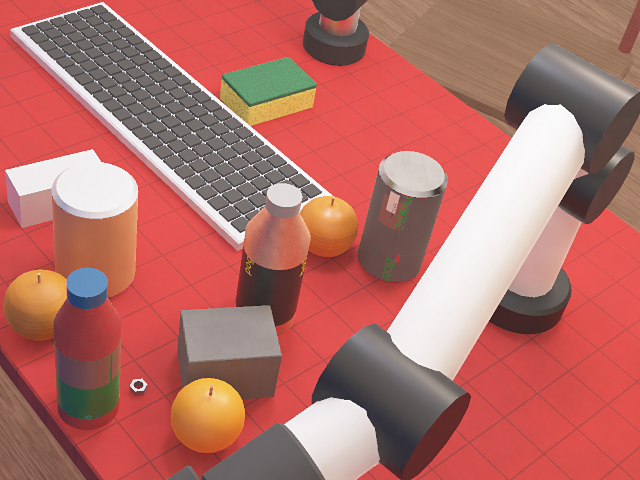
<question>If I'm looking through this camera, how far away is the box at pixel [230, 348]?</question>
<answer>83.7 centimeters.</answer>
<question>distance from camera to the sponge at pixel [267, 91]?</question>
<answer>114.4 centimeters.</answer>
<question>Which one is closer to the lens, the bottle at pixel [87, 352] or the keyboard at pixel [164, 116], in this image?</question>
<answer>The bottle.</answer>
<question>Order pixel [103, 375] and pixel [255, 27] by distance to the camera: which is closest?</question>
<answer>Pixel [103, 375].</answer>
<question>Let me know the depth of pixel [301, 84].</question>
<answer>116.4 centimeters.</answer>
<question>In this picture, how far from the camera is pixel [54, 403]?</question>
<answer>84.0 centimeters.</answer>
